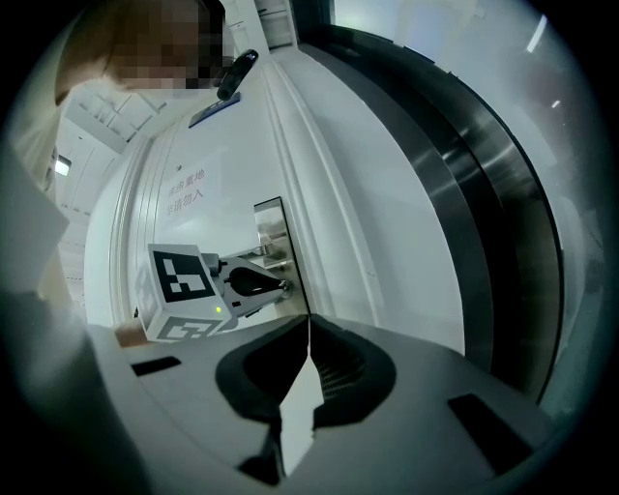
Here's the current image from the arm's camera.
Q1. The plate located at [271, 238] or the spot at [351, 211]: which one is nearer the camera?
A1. The spot at [351, 211].

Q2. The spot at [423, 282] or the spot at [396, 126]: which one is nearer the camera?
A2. The spot at [423, 282].

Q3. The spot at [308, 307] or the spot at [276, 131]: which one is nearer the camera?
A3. The spot at [308, 307].

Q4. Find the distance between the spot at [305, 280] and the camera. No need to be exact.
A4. 28 centimetres.

